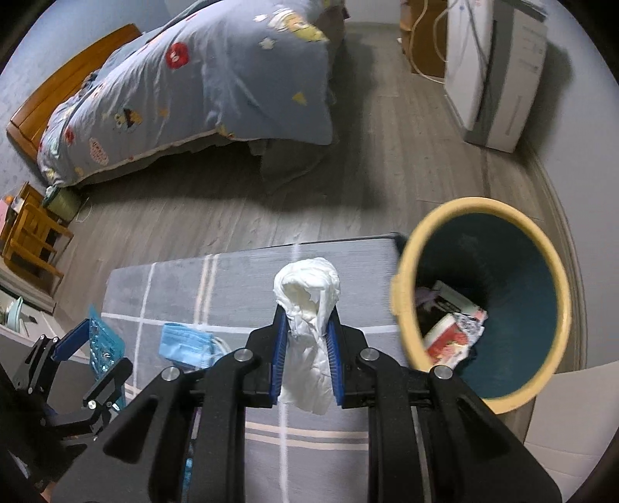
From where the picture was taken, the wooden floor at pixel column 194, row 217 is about seventy centimetres away.
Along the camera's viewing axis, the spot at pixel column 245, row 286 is twenty-nine centimetres out.
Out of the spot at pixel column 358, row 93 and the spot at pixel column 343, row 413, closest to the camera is the spot at pixel column 343, row 413.
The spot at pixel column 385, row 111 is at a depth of seventy-seven centimetres.
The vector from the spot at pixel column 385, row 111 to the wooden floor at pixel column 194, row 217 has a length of eighty centimetres.
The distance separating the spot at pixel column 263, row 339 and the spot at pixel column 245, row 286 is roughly twenty-one centimetres.
